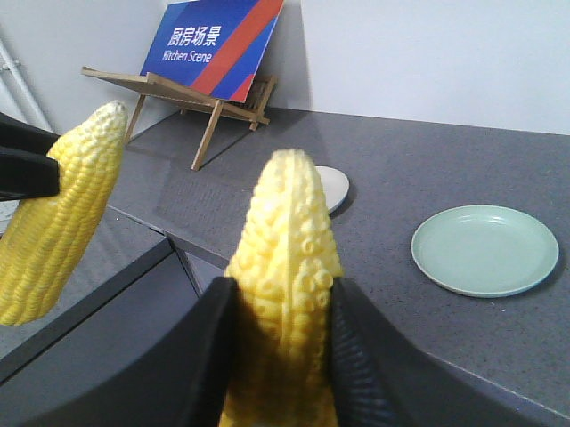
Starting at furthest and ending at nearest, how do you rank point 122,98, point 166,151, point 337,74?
point 122,98 > point 166,151 > point 337,74

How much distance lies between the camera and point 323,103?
129.1cm

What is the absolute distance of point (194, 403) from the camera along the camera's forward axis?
64mm

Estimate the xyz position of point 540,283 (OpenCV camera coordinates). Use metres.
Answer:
(0.354, 0.116, 0.617)

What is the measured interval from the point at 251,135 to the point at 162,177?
0.922 feet

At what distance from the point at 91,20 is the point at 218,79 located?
495 millimetres

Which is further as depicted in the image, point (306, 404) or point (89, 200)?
point (89, 200)

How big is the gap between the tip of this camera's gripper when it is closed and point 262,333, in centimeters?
1.5

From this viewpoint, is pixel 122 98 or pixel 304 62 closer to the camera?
pixel 304 62

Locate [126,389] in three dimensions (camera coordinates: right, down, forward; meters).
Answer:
(-0.024, 0.029, 0.067)

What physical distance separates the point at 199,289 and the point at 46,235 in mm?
834

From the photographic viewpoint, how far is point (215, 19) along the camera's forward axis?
1265 millimetres

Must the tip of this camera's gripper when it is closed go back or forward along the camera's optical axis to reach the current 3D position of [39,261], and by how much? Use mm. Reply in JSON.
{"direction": "forward", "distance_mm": 147}

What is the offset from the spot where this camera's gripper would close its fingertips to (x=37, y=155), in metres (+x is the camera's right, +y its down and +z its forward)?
(-0.139, -0.055, 0.130)

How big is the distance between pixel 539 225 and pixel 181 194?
0.771 meters

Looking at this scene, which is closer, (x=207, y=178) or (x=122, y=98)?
(x=207, y=178)

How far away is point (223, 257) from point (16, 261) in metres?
0.584

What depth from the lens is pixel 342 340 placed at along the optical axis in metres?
0.098

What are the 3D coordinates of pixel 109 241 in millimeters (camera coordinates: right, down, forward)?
(-394, 94, 996)

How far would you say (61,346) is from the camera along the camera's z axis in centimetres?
84.3

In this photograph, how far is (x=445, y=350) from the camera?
22.49 inches

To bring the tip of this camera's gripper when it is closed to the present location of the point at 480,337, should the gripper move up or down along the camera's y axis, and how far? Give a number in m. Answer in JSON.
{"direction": "down", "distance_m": 0.149}

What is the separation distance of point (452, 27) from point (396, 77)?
0.612 ft

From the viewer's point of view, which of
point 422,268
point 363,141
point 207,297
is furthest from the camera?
point 363,141

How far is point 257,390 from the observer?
10.7 cm

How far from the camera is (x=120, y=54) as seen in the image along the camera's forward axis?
1.442m

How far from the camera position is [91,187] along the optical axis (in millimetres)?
255
